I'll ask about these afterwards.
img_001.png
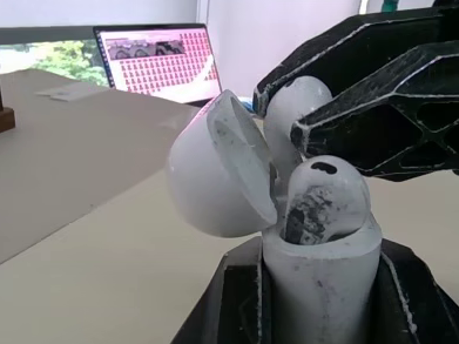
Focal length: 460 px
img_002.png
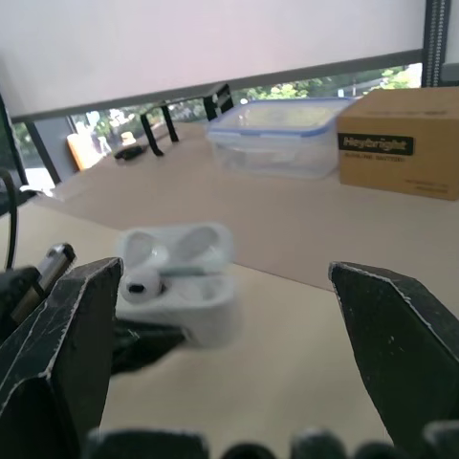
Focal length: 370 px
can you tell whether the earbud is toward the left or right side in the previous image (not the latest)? right
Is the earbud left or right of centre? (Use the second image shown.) left
